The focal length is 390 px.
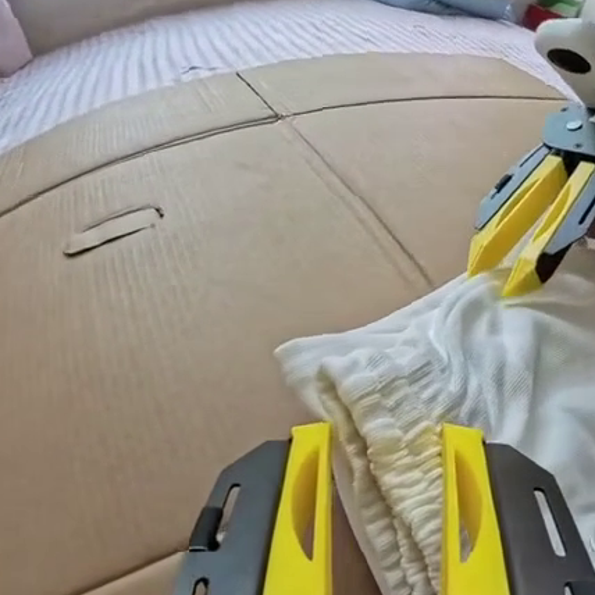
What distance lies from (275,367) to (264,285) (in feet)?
0.351

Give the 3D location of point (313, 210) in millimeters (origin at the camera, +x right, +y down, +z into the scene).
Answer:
(19, -115, 526)

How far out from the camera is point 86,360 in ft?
1.286

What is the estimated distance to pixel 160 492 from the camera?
29.4cm

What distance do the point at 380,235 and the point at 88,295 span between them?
0.359 meters

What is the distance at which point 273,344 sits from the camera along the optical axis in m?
0.386

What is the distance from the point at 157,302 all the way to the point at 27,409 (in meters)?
0.182

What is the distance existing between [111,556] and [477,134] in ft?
2.793

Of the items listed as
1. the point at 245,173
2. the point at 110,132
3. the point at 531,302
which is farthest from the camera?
the point at 110,132

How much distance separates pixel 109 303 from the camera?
442 millimetres

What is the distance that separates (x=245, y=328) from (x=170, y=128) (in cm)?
52.7

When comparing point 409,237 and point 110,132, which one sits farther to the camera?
point 110,132

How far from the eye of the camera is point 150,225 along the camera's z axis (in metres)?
0.531

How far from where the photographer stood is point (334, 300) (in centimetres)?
41.8

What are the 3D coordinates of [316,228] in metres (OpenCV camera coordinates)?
(0.022, -0.087, 0.500)

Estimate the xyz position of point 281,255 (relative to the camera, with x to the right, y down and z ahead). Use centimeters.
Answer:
(-1.9, -5.0, 47.0)

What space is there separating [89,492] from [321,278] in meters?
0.317

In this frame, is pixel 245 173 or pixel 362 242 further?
pixel 245 173

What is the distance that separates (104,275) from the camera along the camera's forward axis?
47.4 centimetres

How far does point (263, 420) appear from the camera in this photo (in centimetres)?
33.1

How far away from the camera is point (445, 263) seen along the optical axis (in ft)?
1.487

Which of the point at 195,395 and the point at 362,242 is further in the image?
the point at 362,242

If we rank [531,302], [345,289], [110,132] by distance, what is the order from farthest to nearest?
1. [110,132]
2. [345,289]
3. [531,302]
